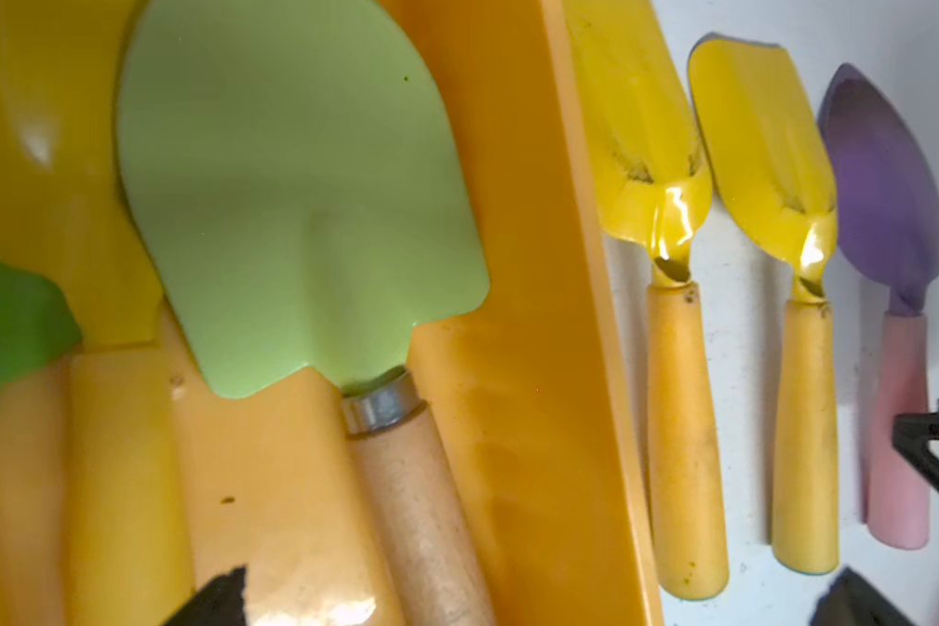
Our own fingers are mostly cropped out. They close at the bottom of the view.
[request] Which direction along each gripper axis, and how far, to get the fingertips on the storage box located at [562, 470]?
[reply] Move 0.6 cm to the right, 2.7 cm down and 5.1 cm forward.
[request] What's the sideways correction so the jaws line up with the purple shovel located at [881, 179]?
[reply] About 15.3 cm to the right, I think.
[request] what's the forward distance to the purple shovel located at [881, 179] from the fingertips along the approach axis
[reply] Estimated 19.7 cm.
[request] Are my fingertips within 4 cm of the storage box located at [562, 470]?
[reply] nope
